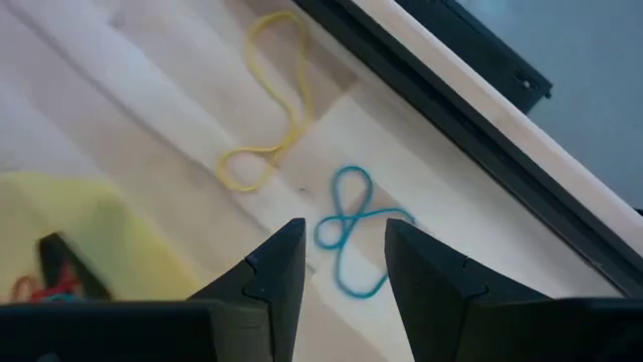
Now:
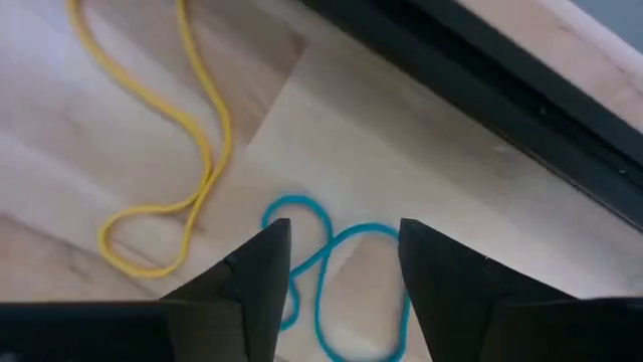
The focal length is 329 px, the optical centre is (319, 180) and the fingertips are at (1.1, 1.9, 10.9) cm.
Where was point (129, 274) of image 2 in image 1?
[226, 187]
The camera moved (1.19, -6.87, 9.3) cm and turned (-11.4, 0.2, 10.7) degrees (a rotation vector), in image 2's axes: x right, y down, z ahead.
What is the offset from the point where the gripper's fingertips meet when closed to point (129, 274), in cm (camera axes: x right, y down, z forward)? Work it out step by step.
Same point in image 1: (226, 187)
Lens distortion: small
With the camera's turn undone = (226, 187) rotated by (11.4, -0.2, -10.7) degrees = (221, 139)
Parallax in y = 139 - 274 = -135 px
Pixels from centre = 139 - 180 = -41 px
Depth = (focal length · move down - pixels from centre · move ahead) / parallax = (329 · (-6.87) - (-41) · 9.3) / (-135) = (-2260.23 - (-381.3)) / (-135) = -1878.93 / (-135) = 13.9 cm
Right of the camera = (x - centre x) · depth / focal length = (129 - 319) · 13.9 / 329 = -8.0 cm
Down from the camera = (y - centre y) · depth / focal length = (274 - 180) · 13.9 / 329 = 4.0 cm
From the fingertips = (right, down, depth) - fingertips = (-8.0, 4.0, 13.9) - (1.1, 1.9, 10.9) = (-9.1, 2.1, 3.0) cm
Between the fingers? no
